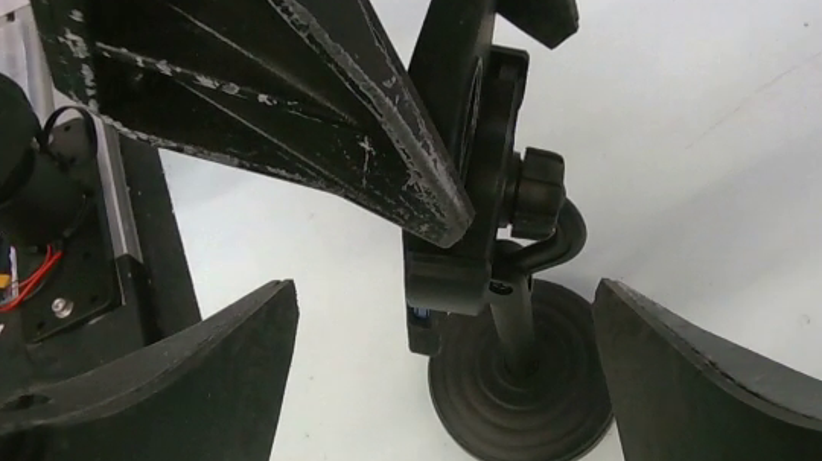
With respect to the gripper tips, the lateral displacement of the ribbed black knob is 3 centimetres to the right.
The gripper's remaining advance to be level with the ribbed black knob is 3 centimetres.
